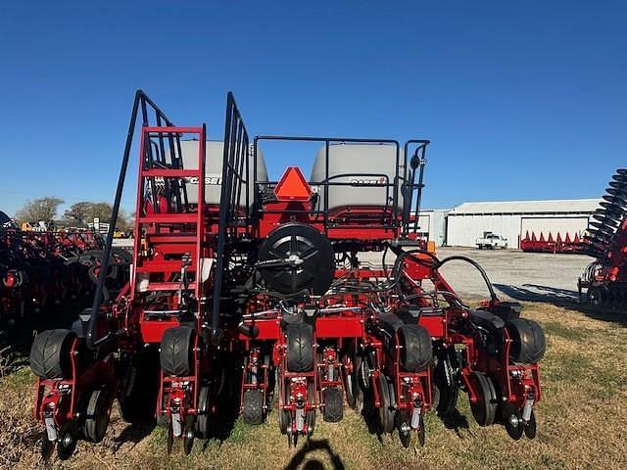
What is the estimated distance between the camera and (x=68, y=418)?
9.54 feet

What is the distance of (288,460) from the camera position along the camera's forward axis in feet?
11.7

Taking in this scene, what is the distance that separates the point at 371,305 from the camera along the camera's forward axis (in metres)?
4.48

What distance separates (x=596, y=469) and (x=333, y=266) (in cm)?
298

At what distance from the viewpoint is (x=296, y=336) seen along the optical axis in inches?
130

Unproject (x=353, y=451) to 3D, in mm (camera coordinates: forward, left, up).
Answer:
(3693, -369, -2020)

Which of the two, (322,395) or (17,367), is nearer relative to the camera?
(322,395)

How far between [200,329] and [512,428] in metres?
2.79

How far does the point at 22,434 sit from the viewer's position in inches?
139

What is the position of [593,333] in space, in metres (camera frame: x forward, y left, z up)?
(8.00, -5.64, -1.98)

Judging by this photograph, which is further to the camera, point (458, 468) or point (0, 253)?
point (0, 253)

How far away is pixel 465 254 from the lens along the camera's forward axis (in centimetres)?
3816

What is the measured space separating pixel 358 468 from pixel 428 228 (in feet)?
174

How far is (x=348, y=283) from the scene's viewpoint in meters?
5.95

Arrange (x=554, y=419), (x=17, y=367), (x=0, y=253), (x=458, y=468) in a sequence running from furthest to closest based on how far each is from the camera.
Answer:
(x=0, y=253) → (x=17, y=367) → (x=554, y=419) → (x=458, y=468)

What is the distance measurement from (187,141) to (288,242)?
7.87 ft

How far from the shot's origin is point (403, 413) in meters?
3.36

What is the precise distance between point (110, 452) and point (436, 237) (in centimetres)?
5438

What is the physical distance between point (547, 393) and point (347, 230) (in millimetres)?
3242

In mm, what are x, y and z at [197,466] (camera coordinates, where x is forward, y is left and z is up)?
(3459, 1012, -2020)

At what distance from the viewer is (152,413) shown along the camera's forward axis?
4266mm

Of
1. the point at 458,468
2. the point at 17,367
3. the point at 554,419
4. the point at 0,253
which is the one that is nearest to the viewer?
the point at 458,468
